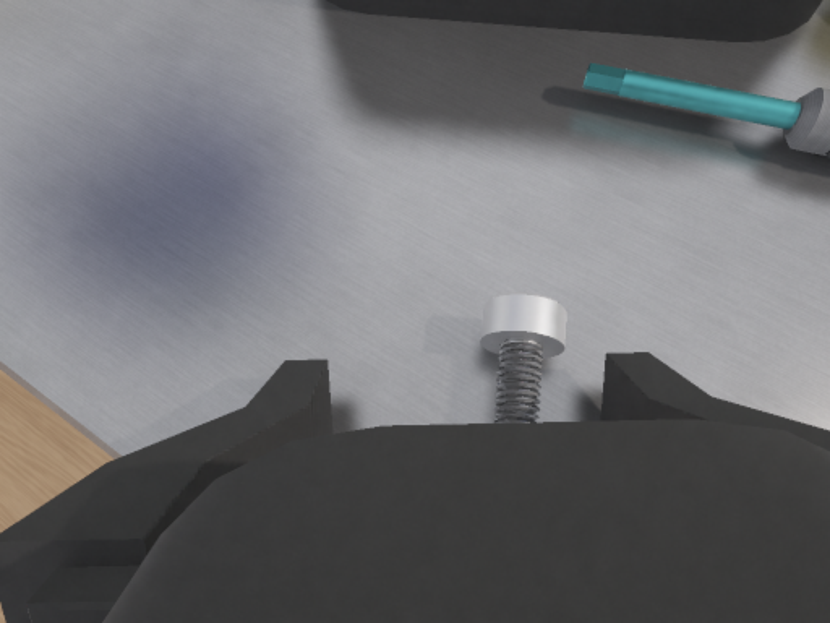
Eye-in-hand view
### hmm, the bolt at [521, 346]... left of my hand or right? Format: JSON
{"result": "right"}

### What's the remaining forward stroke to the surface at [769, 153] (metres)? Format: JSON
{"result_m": 0.048}

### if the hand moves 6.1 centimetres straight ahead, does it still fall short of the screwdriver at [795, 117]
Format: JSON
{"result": false}

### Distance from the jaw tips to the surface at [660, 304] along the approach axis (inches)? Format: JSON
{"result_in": 0.9}

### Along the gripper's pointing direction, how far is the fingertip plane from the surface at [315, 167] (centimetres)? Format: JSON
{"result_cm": 5.4}

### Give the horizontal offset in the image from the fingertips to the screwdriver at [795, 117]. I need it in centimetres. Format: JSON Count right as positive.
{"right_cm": 8.7}

